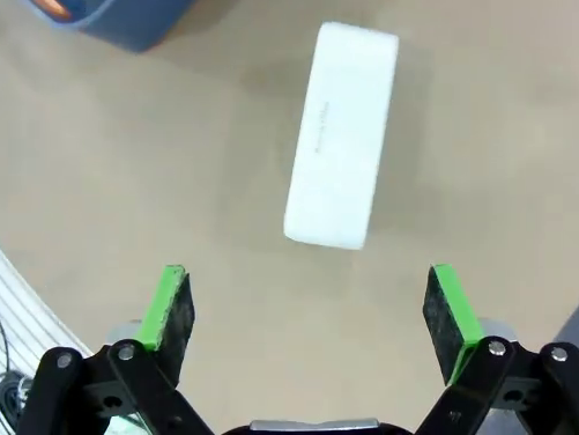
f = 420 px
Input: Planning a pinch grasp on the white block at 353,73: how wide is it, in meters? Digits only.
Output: 0.047
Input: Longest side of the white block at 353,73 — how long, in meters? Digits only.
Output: 0.130
